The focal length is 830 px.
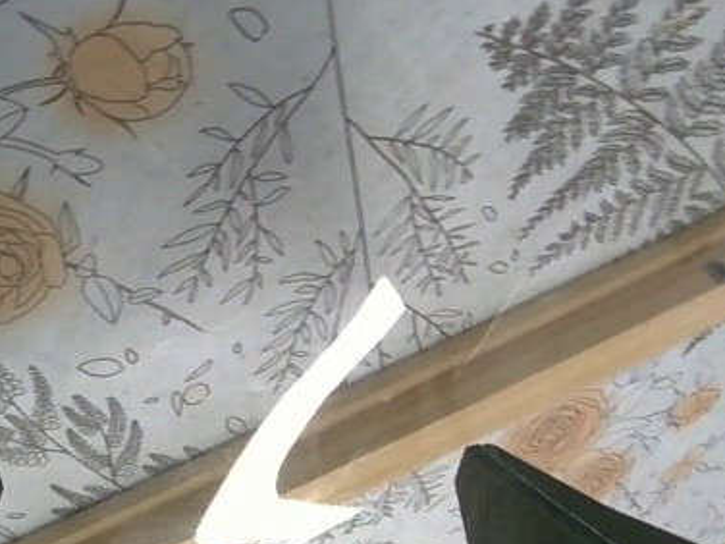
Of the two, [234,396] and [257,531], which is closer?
[234,396]

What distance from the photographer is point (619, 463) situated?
0.28 m

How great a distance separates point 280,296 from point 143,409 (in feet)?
0.12

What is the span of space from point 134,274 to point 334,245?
0.132 ft

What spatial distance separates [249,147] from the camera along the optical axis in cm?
14.3

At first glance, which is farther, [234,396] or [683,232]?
[683,232]

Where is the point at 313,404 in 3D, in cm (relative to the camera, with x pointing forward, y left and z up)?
(19.0, 1.2, -3.1)

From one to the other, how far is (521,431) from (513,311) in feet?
0.17

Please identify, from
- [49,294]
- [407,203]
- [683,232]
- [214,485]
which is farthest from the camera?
[683,232]

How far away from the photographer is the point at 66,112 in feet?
0.41

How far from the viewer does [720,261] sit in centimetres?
21.6

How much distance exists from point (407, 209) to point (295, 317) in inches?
1.23

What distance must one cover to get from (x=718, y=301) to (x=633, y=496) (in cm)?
11.2

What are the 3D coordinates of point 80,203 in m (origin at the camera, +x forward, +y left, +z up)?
(0.134, 0.047, 0.011)

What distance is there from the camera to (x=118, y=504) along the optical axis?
181 millimetres

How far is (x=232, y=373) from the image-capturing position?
17.3cm

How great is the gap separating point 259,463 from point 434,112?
0.09m

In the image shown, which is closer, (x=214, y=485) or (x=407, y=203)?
(x=407, y=203)

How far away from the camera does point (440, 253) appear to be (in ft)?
0.59

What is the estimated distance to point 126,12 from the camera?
0.12 m

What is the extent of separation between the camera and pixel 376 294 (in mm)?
179

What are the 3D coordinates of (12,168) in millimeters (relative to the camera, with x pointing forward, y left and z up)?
(124, 55, 16)

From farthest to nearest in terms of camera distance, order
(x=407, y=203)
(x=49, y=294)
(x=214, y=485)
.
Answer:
(x=214, y=485)
(x=407, y=203)
(x=49, y=294)
